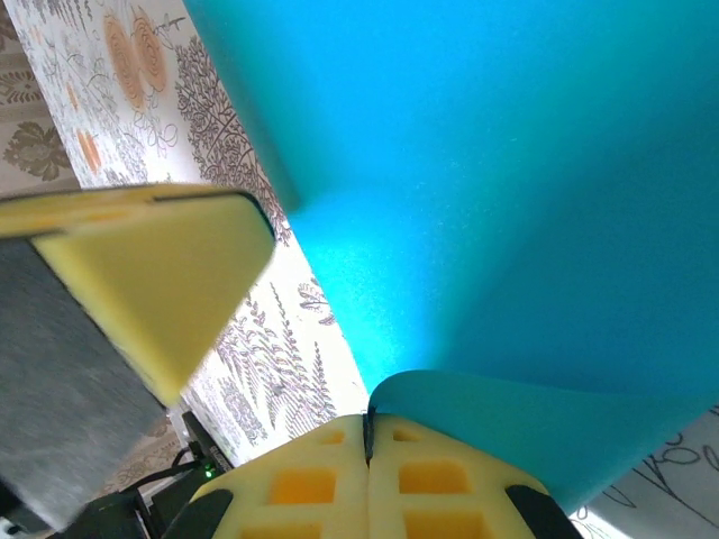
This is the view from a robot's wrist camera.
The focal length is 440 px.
Query: Compare the depth of the paper plane at <507, 156> and the spot at pixel <298, 254>. Which is farther?
Result: Between the paper plane at <507, 156> and the spot at pixel <298, 254>, the one lying at greater depth is the spot at pixel <298, 254>.
Query: Compare the depth of the spot at pixel <207, 121> and the spot at pixel <420, 207>. Which is farther?
Result: Between the spot at pixel <207, 121> and the spot at pixel <420, 207>, the one lying at greater depth is the spot at pixel <207, 121>.
Query: If you stretched a string from the paper plane at <507, 156> straight to the spot at pixel <298, 254>, how long would it be, in cm?
Result: As the crow flies, the paper plane at <507, 156> to the spot at pixel <298, 254> is 8.3cm.
Query: the depth at the spot at pixel <617, 413>, in cm?
Result: In camera coordinates, the spot at pixel <617, 413> has a depth of 6.2cm.
Query: Distance from camera to the spot at pixel <413, 61>: does it exceed 15cm? Reply YES or NO.
Result: NO
Query: At what distance from the camera does the spot at pixel <673, 519> appear, in cm?
Result: The estimated depth of the spot at pixel <673, 519> from the camera is 6.7cm.
Query: distance camera the spot at pixel <529, 299>
Use cm.
Result: In this image, the depth of the spot at pixel <529, 299> is roughly 6.8cm.
Query: Calculate the distance from the spot at pixel <617, 413> to the spot at pixel <673, 519>. Use cm.
Result: The spot at pixel <617, 413> and the spot at pixel <673, 519> are 2.2cm apart.
